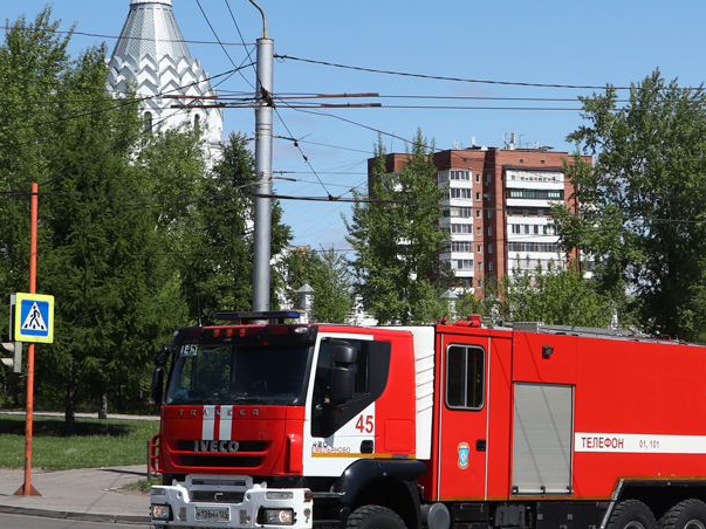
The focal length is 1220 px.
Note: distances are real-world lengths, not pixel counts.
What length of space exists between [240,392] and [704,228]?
5057cm

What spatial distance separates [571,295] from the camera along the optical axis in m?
53.2

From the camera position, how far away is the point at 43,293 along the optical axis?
125 ft

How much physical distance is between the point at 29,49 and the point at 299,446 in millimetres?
52885

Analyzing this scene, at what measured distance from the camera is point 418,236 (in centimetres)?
6695

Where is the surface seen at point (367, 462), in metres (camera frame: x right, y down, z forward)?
(0.14, 1.96, 12.07)

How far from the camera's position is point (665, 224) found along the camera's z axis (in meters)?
61.4

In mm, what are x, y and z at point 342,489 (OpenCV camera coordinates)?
(-103, 2188, 11835)

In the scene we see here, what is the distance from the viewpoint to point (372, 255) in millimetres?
67419

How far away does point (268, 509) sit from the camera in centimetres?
1168

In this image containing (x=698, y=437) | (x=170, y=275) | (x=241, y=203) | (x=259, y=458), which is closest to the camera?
(x=259, y=458)

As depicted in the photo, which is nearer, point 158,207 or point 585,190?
point 158,207

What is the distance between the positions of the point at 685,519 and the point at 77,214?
27.0m

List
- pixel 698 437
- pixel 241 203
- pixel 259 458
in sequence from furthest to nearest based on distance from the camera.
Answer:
pixel 241 203
pixel 698 437
pixel 259 458

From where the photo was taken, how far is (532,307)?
53.2m

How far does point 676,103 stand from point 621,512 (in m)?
51.5

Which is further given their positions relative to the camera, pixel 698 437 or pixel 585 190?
pixel 585 190

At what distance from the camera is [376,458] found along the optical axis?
40.1ft

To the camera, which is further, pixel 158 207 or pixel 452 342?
pixel 158 207

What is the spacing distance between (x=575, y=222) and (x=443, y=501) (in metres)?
51.2

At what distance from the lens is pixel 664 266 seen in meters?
61.8

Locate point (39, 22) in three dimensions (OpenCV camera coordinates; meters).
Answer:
(-15.31, -11.79, 61.30)

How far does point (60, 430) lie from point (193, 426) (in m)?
31.1
